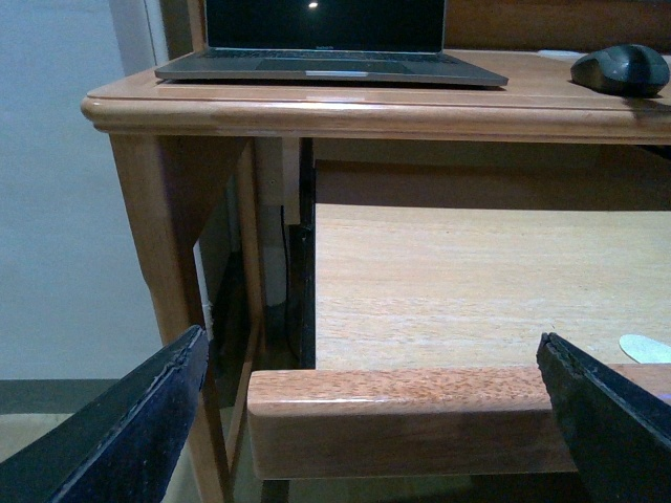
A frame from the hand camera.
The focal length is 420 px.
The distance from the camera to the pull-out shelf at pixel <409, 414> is 0.156 m.
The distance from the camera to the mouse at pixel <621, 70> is 0.359 m.
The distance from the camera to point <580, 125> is 0.309 m.
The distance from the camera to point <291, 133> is 0.303 m.
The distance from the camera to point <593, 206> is 0.364 m.
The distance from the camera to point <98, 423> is 0.067 m.
